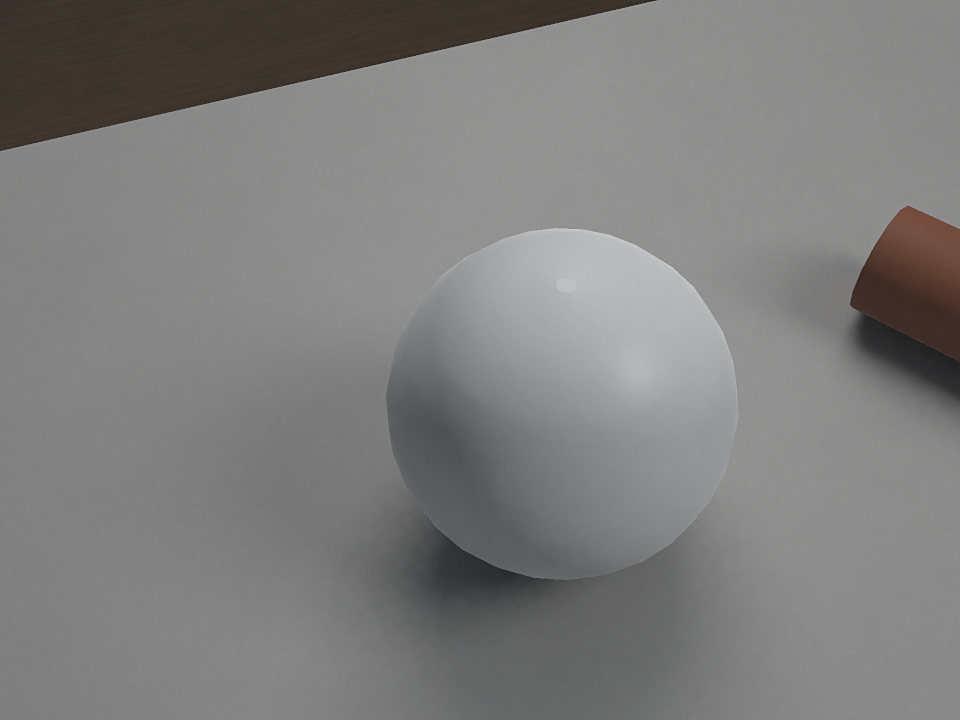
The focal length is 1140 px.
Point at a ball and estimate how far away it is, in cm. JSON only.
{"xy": [562, 404], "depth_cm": 17.3}
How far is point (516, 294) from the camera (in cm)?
18.0
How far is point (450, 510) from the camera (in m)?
0.19
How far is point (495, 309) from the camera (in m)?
0.18
